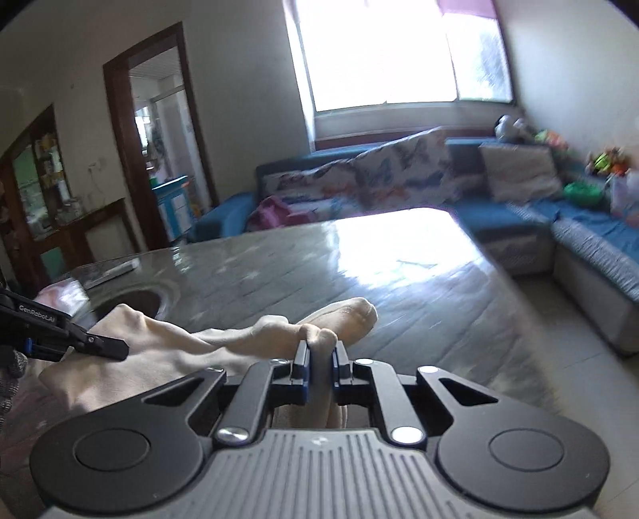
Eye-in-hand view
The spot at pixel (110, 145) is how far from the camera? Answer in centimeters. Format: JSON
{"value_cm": 196}
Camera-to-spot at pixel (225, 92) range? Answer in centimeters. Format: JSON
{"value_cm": 178}
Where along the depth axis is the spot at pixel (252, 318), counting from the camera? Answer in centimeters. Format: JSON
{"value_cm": 36}
